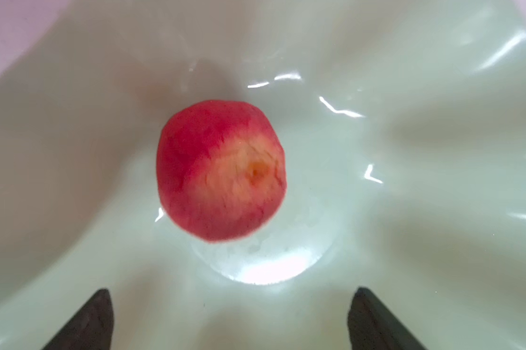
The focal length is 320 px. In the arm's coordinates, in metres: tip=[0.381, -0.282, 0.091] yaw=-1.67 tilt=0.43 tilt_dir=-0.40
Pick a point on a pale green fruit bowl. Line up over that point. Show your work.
Pale green fruit bowl: pixel (460, 97)
Where the gripper would land: (203, 222)
Offset right in the picture ≈ 0.105 m
Offset up in the picture ≈ 0.061 m
Picture right, in the arm's axes = (cos(yaw), sin(yaw)) = (cos(-1.67), sin(-1.67)) = (-0.099, -0.995)
Picture up, in the arm's axes = (-sin(yaw), cos(yaw)) = (0.995, -0.099)
Move = offset right · picture right + offset up · picture up = 0.105 · (-0.099, -0.995) + 0.061 · (0.995, -0.099) = (0.050, -0.111) m
Target = tip + move = (0.381, -0.282) + (0.050, -0.111) = (0.431, -0.393) m
Length of the move = √(0.050² + (-0.111)²) = 0.122 m
Lined up before moving (within 0.02 m)? 0.122 ≥ 0.02, so no
